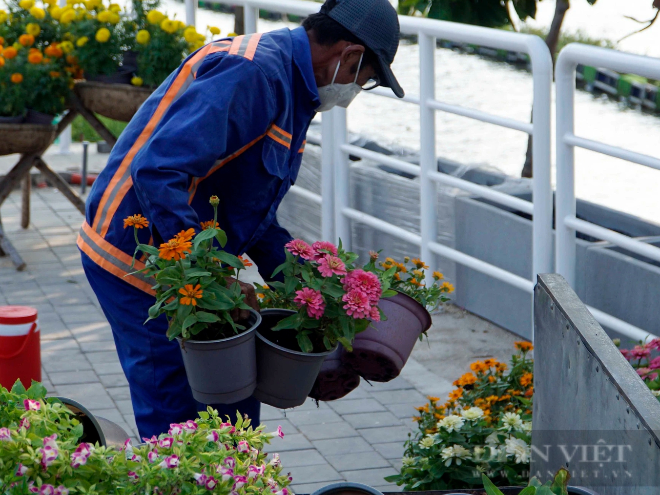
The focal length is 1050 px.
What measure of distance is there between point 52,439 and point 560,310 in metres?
1.10

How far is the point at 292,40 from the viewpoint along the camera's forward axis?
268 centimetres

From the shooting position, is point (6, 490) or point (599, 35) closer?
point (6, 490)

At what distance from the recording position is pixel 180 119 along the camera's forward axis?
244 cm

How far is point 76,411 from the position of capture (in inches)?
96.4

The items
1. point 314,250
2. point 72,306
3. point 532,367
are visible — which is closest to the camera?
point 314,250

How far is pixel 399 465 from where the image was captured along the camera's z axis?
12.5 feet

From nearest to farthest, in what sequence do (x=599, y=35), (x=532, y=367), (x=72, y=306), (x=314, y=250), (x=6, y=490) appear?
(x=6, y=490)
(x=314, y=250)
(x=532, y=367)
(x=72, y=306)
(x=599, y=35)

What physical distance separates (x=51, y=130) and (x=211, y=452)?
476 centimetres

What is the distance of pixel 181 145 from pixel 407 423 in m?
2.12

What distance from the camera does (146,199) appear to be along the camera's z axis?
243cm

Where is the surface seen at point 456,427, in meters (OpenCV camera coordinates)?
(0.39, 0.55, 3.22)

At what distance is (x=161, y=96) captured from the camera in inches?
107

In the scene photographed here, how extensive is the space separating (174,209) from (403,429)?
2050 mm

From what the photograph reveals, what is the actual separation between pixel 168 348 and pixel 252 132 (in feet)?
2.04

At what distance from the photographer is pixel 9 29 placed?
6268 mm

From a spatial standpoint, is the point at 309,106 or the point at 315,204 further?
the point at 315,204

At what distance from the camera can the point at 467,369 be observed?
470 cm

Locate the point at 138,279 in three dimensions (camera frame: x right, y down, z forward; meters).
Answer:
(-0.49, 0.08, 2.70)

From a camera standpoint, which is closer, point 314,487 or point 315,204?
point 314,487

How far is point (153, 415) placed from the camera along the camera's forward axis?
2.83 m

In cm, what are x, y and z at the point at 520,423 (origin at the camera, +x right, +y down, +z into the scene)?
(57, 53, 316)

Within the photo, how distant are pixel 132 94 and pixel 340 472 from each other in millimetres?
2957
